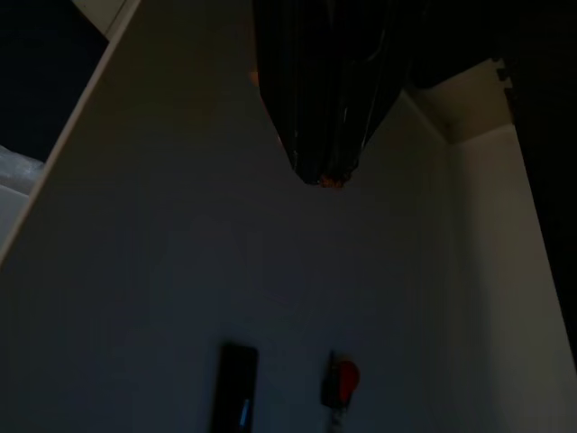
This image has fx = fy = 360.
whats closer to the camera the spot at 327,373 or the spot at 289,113 the spot at 289,113
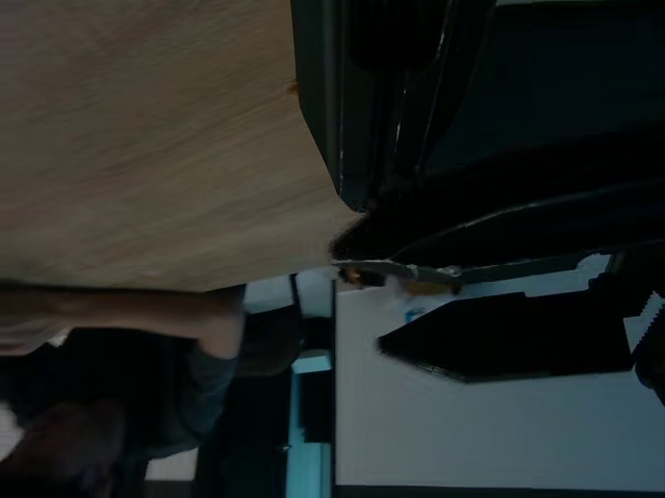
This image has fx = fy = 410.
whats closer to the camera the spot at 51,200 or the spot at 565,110 the spot at 565,110
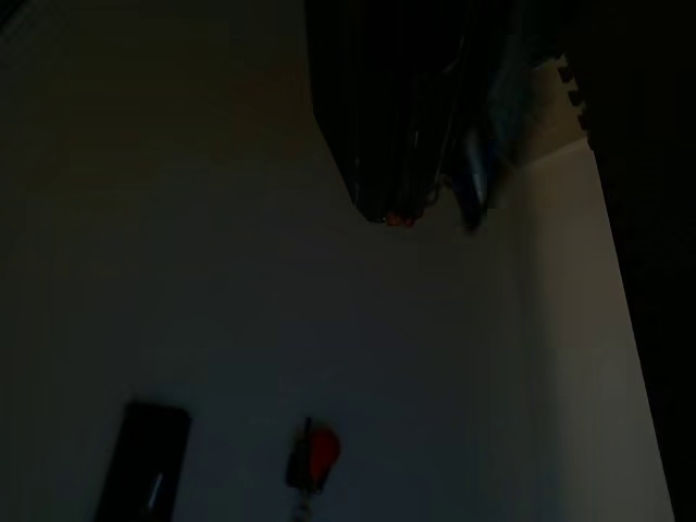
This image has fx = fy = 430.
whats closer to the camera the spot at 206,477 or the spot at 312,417 the spot at 206,477
